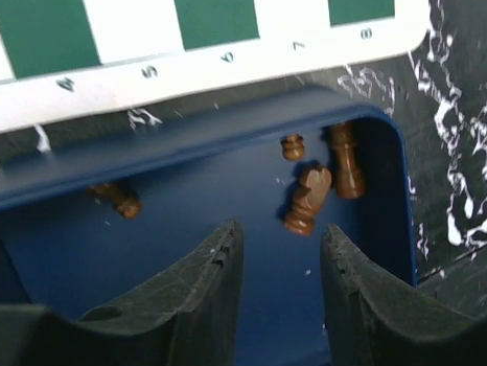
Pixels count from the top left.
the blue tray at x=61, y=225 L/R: left
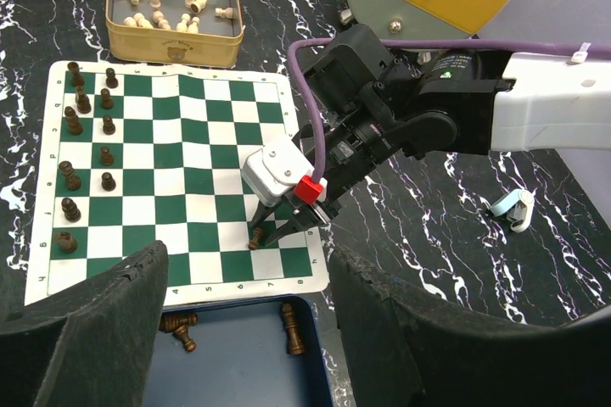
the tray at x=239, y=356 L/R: left
